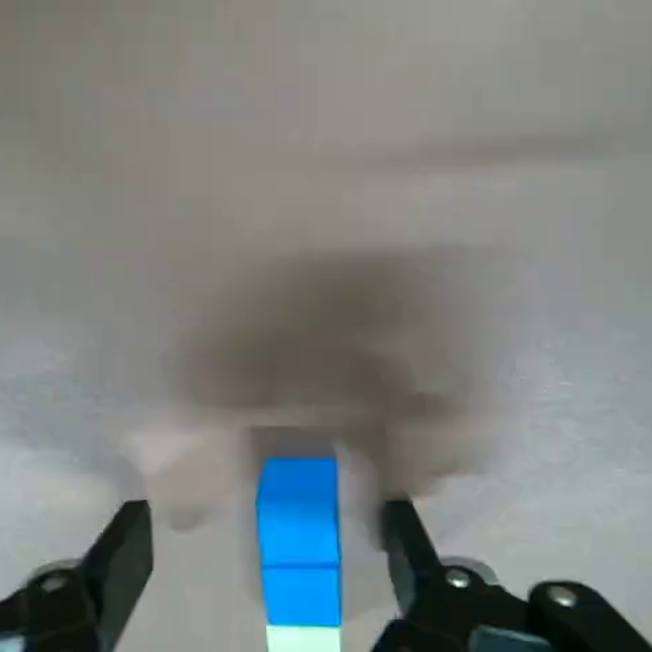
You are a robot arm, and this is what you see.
Give the horizontal offset in the image from the fingertips to the blue cube at pixel (300, 524). Give it in centimetres. Round it.
Right by 1cm
Where along the depth axis is the blue cube at pixel (300, 524), counting from the camera?
A: 26cm
B: 12cm
C: 6cm
D: 3cm
B: 12cm
